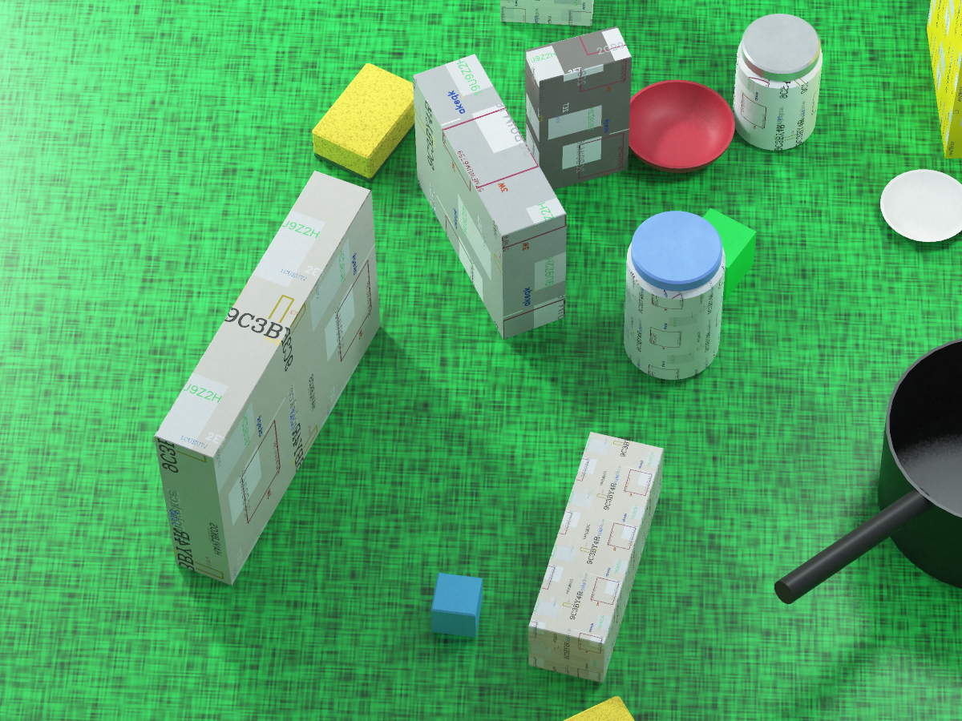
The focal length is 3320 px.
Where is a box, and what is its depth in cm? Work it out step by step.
Pixel: (270, 378)
Endpoints: (173, 545), (371, 198)
Size in the image = √((371 - 173)² + (545 - 198)²) = 400 px
True size ≈ 35.1 cm
Distance = focal length · true size / size in the image = 3320 · 35.1 / 400 = 291.3 cm
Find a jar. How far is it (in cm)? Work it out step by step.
Pixel: (673, 295)
Endpoints: (625, 293), (722, 297)
Size in the image = √((722 - 625)² + (297 - 293)²) = 97 px
True size ≈ 8.7 cm
Distance = focal length · true size / size in the image = 3320 · 8.7 / 97 = 297.8 cm
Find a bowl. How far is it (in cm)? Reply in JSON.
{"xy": [923, 205], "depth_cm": 315.1}
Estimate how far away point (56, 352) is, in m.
3.07
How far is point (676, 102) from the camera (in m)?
3.22
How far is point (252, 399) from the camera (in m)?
2.80
